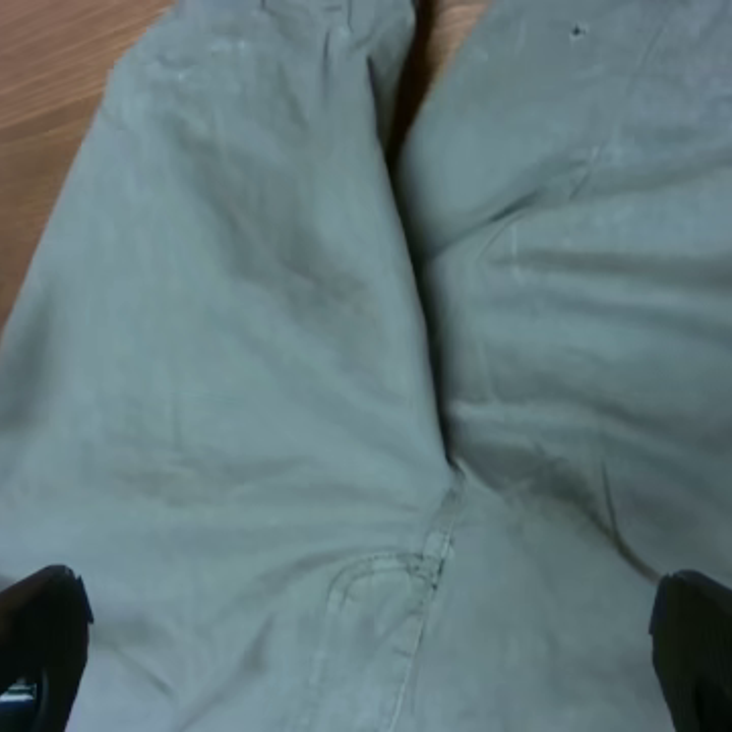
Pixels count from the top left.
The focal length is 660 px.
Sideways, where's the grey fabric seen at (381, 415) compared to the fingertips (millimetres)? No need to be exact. Right by 5 mm
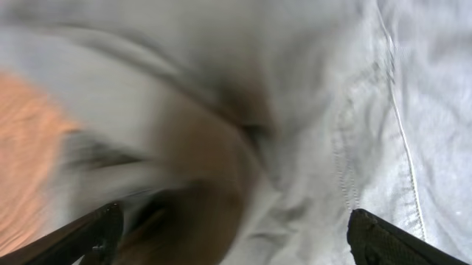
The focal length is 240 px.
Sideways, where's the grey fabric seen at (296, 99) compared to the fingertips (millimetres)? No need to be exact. Right by 39 mm
